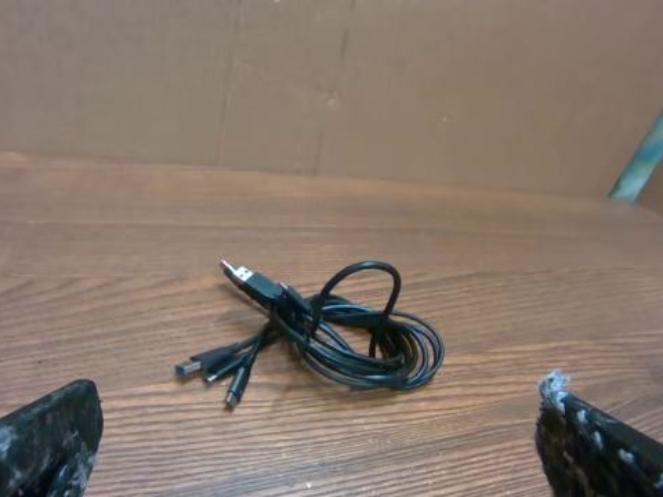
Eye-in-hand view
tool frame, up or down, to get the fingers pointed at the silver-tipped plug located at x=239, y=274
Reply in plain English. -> In the gripper frame, pointing straight at the silver-tipped plug located at x=239, y=274 requires the gripper to move down.
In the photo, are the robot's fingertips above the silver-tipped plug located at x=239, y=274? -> No.
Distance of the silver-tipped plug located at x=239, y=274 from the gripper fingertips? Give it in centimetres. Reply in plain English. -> From the end effector fingertips to the silver-tipped plug located at x=239, y=274 it is 25.5 cm.
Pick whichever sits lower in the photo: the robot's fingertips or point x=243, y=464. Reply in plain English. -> In the photo, point x=243, y=464 appears lower than the robot's fingertips.
